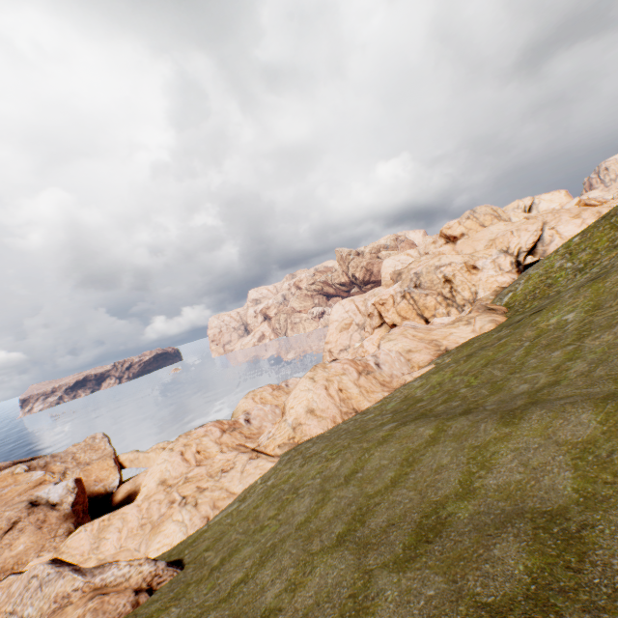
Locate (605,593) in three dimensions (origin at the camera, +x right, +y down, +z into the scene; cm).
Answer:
(432, 413, 449)

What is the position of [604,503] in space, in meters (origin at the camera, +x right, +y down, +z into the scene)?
(6.23, 4.10, 6.51)

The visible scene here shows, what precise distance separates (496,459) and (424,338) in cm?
3602

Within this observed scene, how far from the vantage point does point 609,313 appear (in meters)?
18.4

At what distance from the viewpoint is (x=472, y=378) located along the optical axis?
886 inches

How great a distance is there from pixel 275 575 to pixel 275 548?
73.2 inches

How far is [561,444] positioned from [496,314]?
40.7 m

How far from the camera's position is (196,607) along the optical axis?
10.9 meters

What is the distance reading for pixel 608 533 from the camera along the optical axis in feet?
18.5

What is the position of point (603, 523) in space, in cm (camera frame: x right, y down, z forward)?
(563, 411, 592)

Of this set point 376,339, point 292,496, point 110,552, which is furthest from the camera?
point 376,339

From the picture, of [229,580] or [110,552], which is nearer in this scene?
[229,580]

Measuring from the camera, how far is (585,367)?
47.4ft

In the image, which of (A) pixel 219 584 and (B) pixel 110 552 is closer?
(A) pixel 219 584

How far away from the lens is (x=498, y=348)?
25250 millimetres

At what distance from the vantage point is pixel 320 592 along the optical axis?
7.92 m

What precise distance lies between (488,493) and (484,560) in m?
2.99

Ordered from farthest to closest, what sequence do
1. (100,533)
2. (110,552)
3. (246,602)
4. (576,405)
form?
(100,533) > (110,552) > (576,405) > (246,602)

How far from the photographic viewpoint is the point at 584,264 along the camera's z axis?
41.5 metres

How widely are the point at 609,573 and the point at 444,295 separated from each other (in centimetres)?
6292

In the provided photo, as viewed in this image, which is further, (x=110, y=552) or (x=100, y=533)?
(x=100, y=533)

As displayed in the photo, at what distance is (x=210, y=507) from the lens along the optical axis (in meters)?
21.0

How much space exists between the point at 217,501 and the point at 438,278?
57473 mm
